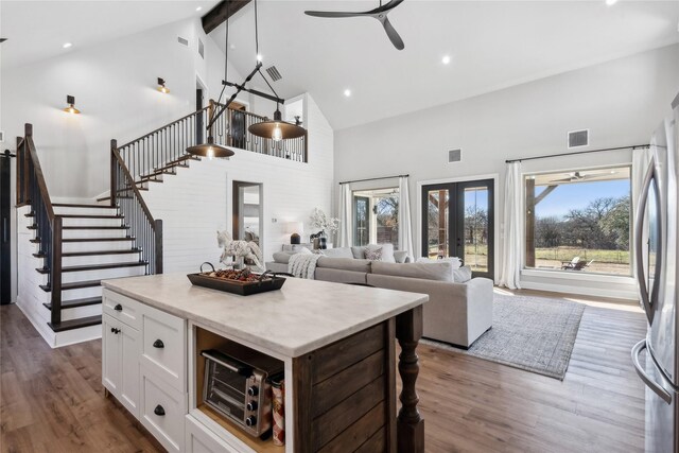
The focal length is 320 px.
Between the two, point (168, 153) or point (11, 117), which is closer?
point (11, 117)

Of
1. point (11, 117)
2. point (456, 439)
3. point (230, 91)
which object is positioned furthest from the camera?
point (230, 91)

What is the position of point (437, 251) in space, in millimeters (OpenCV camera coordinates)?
(2300, 597, 7590)

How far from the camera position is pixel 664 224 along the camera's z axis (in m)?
1.29

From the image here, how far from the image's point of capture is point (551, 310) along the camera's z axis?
15.7 ft

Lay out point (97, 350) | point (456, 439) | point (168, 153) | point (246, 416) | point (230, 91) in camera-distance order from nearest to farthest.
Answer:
point (246, 416) < point (456, 439) < point (97, 350) < point (168, 153) < point (230, 91)

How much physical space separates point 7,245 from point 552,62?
32.1 ft

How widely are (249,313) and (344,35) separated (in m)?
6.93

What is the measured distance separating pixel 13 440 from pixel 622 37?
27.2 ft

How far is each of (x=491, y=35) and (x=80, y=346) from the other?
7.44 metres

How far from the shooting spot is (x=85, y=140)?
20.6ft

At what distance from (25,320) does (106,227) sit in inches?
60.2

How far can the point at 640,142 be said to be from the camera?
17.3 feet

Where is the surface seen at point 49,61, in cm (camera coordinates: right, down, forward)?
(-523, -298, 584)

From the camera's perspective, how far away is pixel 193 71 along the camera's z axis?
24.8ft

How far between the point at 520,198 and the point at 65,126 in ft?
28.8

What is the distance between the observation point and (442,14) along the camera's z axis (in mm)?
5605

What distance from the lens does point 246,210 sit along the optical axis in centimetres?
814

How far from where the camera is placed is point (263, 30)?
24.7 ft

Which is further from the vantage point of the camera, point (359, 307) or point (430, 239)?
point (430, 239)

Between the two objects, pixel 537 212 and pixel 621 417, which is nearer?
pixel 621 417

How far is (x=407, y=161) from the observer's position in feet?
26.3

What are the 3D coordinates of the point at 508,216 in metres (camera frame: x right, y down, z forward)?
(3.36, -0.19, 6.43)
